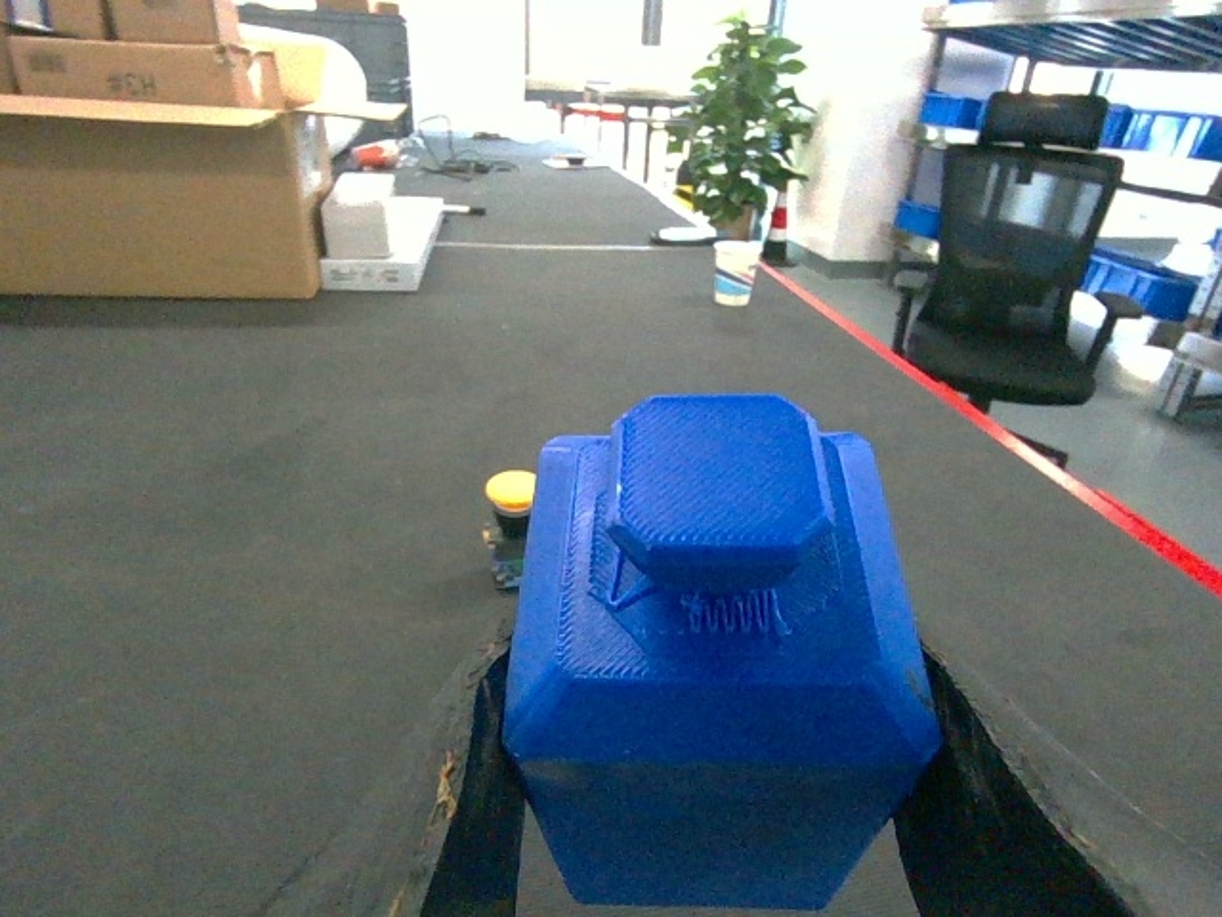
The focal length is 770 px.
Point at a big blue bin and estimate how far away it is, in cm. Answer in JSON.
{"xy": [718, 707], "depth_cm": 7.3}
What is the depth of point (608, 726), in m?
0.074
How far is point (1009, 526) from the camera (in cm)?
66.8
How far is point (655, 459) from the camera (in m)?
0.077
